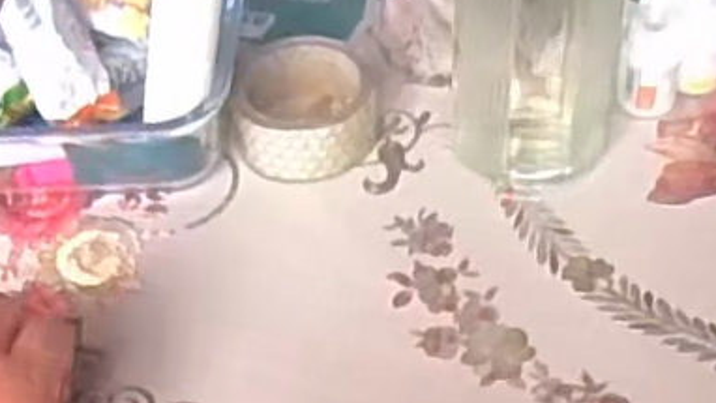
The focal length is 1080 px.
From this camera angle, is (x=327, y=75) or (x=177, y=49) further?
(x=327, y=75)

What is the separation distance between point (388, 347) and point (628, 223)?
151mm

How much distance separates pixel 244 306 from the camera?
56.3 centimetres

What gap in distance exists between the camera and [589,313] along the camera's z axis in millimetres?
543

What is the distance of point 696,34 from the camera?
62.7 cm

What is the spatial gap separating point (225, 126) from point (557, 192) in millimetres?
197

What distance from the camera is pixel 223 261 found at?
0.59 m

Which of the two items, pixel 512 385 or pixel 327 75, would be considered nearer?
pixel 512 385

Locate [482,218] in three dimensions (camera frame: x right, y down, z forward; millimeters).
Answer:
(68, 9, 595)

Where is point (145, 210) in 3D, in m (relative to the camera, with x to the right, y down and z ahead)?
(-0.122, 0.005, 0.615)

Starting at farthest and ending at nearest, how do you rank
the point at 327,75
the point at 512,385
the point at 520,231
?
the point at 327,75, the point at 520,231, the point at 512,385

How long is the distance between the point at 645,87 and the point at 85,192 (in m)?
0.33

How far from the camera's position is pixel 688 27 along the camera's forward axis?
62.4 centimetres

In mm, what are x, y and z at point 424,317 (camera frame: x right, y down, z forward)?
(33, 58, 546)

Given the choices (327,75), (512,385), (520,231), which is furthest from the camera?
(327,75)

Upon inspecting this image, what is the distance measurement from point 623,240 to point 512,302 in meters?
0.07

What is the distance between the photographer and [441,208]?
60.1cm

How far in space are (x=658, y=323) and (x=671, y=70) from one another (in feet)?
0.56

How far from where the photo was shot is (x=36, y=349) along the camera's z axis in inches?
17.74

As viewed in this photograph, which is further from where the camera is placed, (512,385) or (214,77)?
(214,77)

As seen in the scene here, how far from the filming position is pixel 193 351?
1.777ft

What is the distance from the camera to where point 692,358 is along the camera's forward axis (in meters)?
0.52

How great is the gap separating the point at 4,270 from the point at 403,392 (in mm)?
234
